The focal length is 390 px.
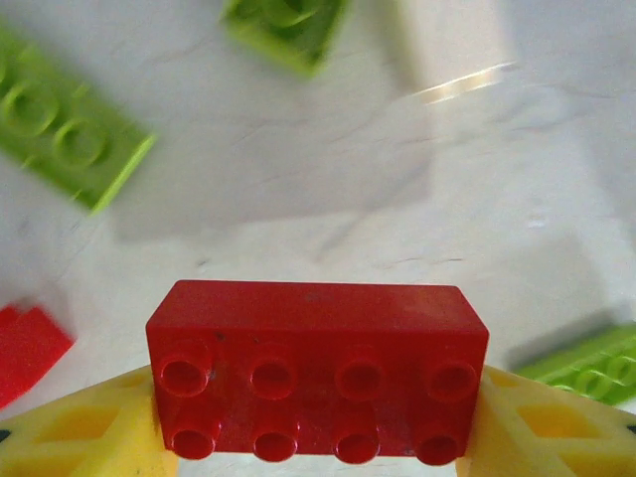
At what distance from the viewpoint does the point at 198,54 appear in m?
0.129

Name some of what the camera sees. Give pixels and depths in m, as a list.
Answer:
- big red lego (318, 367): 0.074 m

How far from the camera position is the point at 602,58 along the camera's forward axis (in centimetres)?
15.1

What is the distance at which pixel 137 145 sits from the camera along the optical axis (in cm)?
12.2

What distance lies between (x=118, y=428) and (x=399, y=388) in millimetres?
51

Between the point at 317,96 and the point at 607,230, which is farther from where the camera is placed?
the point at 607,230

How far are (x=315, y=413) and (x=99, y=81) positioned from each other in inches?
4.76

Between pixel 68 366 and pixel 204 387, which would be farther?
pixel 68 366

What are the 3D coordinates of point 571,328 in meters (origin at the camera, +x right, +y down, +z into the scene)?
(0.118, 0.040, 0.176)

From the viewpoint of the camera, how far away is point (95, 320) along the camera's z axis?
14.2 cm

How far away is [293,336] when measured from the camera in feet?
0.237

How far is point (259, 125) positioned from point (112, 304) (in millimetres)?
84

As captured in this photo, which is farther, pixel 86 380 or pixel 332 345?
pixel 86 380

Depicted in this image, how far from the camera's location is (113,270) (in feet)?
0.457

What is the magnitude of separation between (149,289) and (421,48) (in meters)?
0.125

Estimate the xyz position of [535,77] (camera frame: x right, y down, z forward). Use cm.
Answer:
(8.6, -6.3, 14.9)

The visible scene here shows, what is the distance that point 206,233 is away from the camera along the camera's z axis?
0.142 m

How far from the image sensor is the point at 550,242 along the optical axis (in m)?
0.165
